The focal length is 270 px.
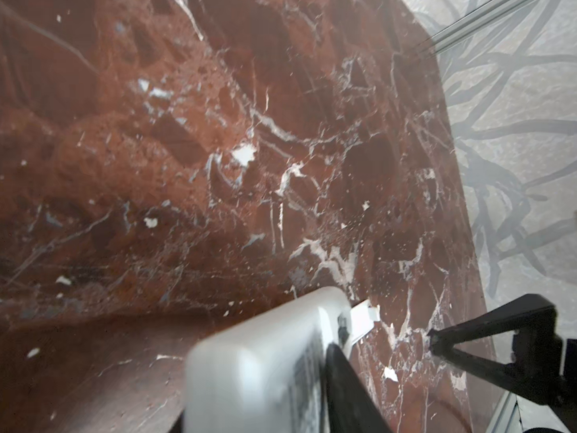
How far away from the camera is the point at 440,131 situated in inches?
21.20

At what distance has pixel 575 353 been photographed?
178mm

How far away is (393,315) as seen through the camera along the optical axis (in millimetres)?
293

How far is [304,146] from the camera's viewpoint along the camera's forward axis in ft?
0.77

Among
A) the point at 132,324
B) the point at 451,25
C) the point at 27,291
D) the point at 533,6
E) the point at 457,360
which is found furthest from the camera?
the point at 451,25

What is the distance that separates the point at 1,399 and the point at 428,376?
0.37m

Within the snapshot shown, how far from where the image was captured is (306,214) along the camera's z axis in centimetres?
22.3

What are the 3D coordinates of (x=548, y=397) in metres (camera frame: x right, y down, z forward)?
(0.174, 0.113, 0.189)

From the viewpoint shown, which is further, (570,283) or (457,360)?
(570,283)

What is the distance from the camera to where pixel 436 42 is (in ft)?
2.17

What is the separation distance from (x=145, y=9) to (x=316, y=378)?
0.20 metres

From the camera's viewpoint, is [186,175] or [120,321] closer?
[120,321]

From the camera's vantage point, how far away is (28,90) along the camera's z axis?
0.11m

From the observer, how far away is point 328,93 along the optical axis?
0.28 m

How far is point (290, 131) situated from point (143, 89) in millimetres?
116

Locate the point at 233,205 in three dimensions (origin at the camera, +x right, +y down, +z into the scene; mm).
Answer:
(-36, -7, 175)

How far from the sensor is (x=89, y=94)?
12.7 cm

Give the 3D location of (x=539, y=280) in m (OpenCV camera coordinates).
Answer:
(0.496, 0.117, 0.549)

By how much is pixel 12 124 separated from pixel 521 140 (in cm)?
76.9

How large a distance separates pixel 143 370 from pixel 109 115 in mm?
118

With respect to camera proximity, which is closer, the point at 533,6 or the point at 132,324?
the point at 132,324

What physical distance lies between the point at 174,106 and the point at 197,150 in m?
0.03

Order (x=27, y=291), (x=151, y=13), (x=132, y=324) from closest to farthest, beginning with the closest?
1. (x=27, y=291)
2. (x=132, y=324)
3. (x=151, y=13)
